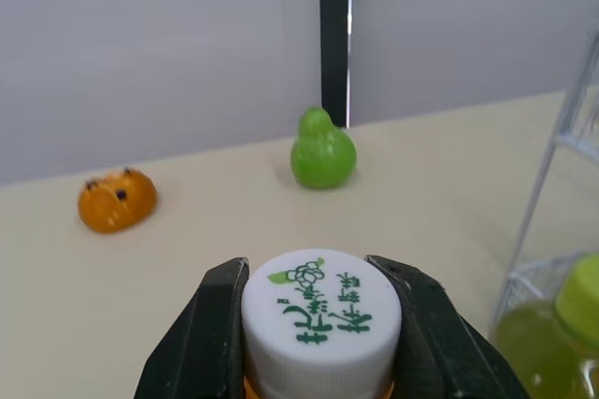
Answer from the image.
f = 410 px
Is it a mistake to think the green pear toy is smaller in real life than the white cap at (323, 311)? Yes.
If the green pear toy gets picked up only if it is not farther from the camera than the white cap at (323, 311), does the green pear toy get picked up? No.
From a fixed spot the same distance from both, which of the white cap at (323, 311) or the green pear toy would need less zoom to fill the frame? The green pear toy.
If the green pear toy is ranked as more distant from the camera than the white cap at (323, 311), is that ranking correct or wrong? Correct.
